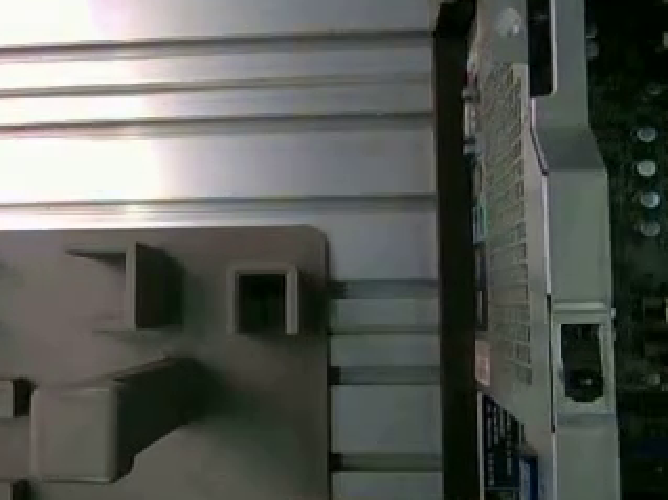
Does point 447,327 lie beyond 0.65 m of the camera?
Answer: no
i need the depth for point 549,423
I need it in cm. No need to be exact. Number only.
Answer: 22
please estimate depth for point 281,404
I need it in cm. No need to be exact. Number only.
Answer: 38
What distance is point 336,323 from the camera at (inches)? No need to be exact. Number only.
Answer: 15
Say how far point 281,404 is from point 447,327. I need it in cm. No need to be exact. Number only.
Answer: 8
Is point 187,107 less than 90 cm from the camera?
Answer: yes
